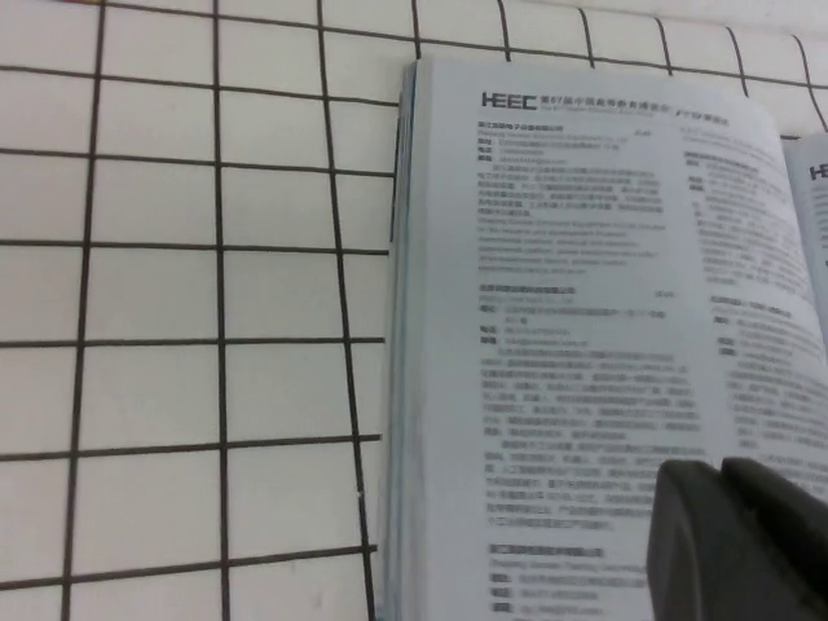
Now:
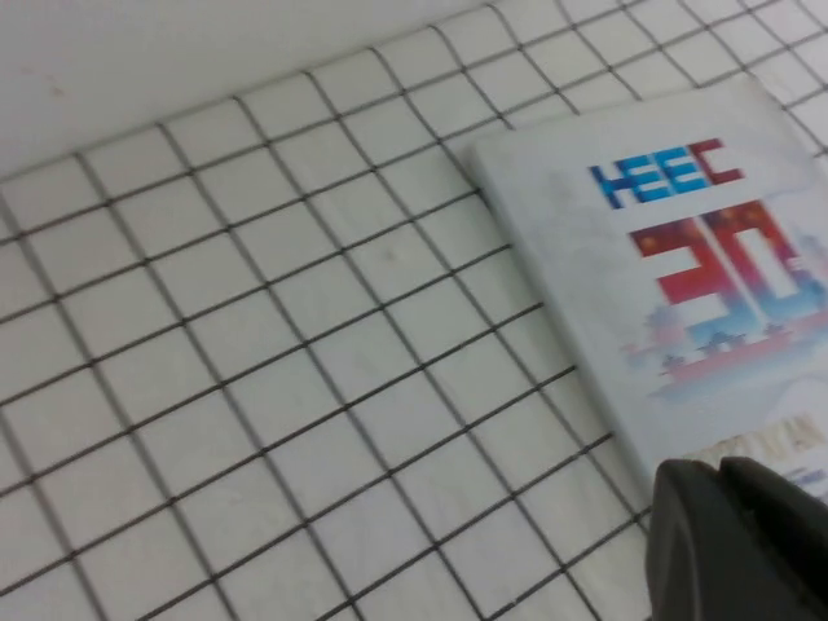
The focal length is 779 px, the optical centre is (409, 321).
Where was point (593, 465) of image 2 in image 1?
hidden
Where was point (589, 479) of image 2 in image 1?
hidden
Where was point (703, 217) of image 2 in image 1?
out of view
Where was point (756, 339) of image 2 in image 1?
out of view
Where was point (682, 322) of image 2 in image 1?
out of view
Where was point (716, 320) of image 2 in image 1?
out of view
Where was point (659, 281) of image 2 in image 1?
out of view
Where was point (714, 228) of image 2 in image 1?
out of view
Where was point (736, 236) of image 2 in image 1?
out of view
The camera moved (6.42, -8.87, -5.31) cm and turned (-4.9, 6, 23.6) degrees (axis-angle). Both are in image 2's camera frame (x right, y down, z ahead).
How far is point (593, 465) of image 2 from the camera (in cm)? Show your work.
In image 1: hidden, so can't triangulate
Depth by eye ≈ 44.2 cm
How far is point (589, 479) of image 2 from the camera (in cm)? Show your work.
In image 1: hidden, so can't triangulate
Depth by eye ≈ 43.7 cm
